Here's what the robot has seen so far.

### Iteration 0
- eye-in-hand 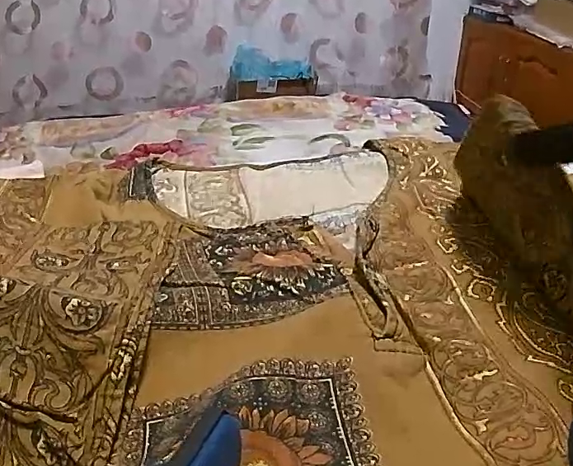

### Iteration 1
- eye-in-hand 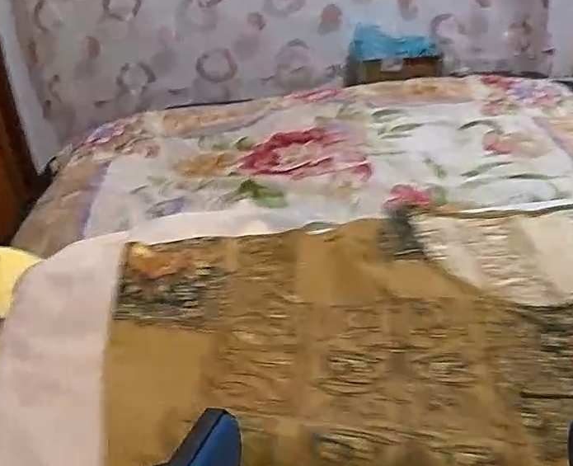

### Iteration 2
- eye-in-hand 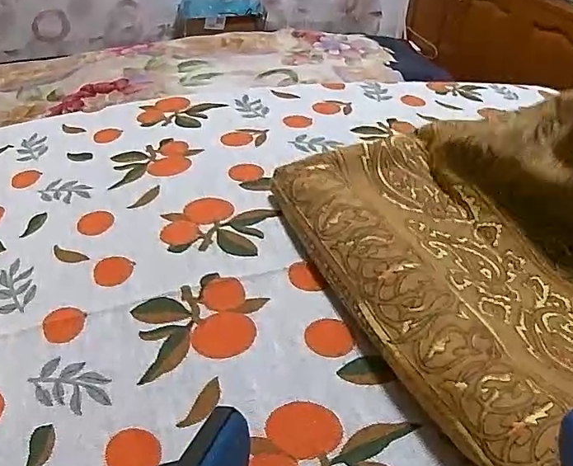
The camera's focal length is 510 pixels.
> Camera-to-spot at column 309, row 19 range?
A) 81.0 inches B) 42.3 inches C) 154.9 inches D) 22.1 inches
A) 81.0 inches
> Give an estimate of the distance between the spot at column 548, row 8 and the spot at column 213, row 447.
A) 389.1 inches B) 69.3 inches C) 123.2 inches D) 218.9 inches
B) 69.3 inches
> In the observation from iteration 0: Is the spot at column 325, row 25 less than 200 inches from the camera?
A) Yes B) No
A) Yes
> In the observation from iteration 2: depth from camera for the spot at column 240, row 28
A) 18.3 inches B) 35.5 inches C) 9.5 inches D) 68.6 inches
D) 68.6 inches
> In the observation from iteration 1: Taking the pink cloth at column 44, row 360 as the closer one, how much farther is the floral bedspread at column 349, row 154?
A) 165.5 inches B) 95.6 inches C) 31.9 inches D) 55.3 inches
C) 31.9 inches
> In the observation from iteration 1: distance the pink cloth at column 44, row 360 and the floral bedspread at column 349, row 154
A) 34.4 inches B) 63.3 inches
A) 34.4 inches
